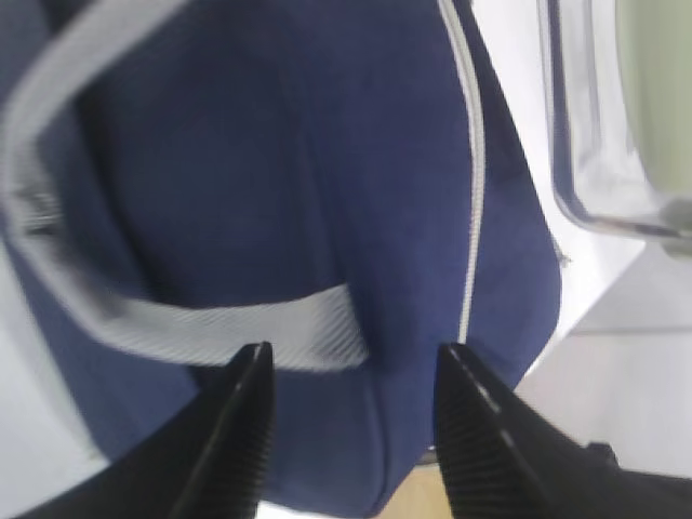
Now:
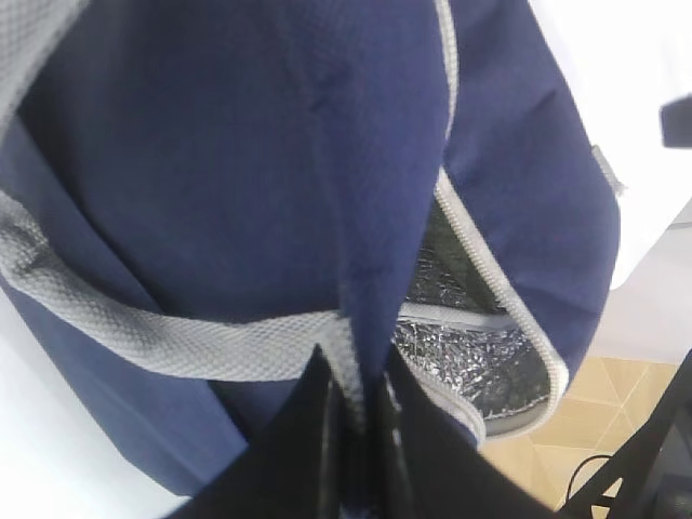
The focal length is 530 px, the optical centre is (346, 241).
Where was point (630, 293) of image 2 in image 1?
[542, 383]
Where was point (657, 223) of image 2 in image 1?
[565, 312]
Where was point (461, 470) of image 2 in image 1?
on the gripper
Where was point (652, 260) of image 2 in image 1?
[562, 352]
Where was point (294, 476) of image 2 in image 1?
on the gripper
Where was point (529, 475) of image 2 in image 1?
out of view
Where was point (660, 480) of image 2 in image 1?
out of view
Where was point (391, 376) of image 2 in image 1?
on the gripper
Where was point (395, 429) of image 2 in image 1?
on the gripper
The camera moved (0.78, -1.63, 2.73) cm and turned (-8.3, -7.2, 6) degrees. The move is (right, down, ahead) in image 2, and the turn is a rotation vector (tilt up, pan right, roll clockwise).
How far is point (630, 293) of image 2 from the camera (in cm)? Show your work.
Match in image 1: (542, 383)
Lens distortion: small
With the camera's turn undone = (542, 383) rotated by (8.3, 7.2, -6) degrees = (626, 284)
Parallax in y = 284 - 293 = -9 px, too small to triangulate
Depth by eye: about 106.7 cm
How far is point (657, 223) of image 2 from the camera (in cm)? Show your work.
Match in image 1: (565, 312)
Lens distortion: small
With the camera's turn undone = (565, 312) rotated by (8.3, 7.2, -6) degrees = (649, 209)
Parallax in y = 209 - 223 = -14 px
Pixels from centre = 209 - 241 = -32 px
Depth = (focal length * move down - pixels from centre * move ahead) / parallax = (530 * (-1.63) - (-32) * 2.73) / (-14) = (-863.9 - (-87.36)) / (-14) = -776.54 / (-14) = 55.5 cm
